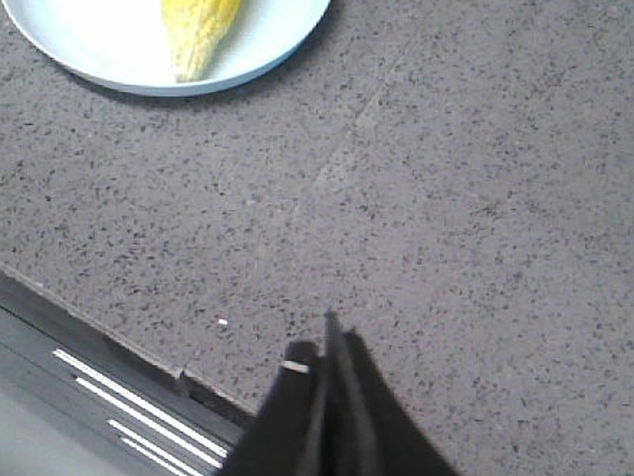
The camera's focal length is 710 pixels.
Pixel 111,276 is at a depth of 321 mm.
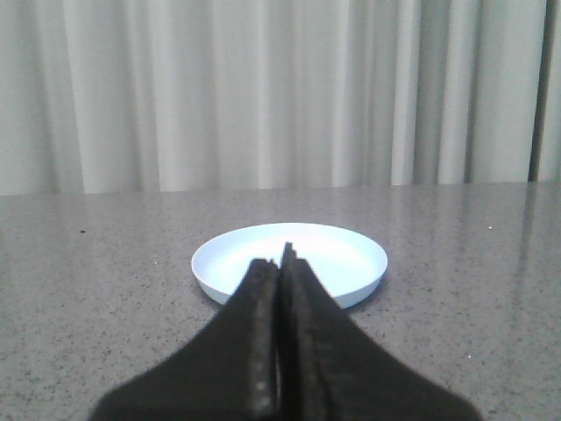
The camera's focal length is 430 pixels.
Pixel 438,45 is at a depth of 730 mm.
